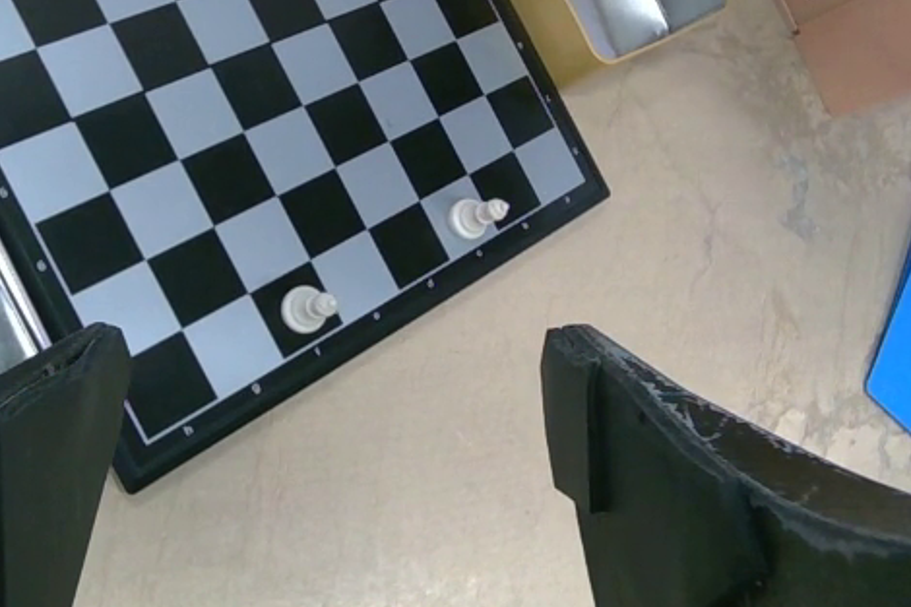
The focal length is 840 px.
Query: If the gripper were to line up with the black-and-white checked board seen at x=194, y=57, would it shift left or right?
Result: left
Query: how far ahead along the gripper direction is the black-and-white checked board seen at x=194, y=57
I need it in inches. Number only.
Result: 8.2
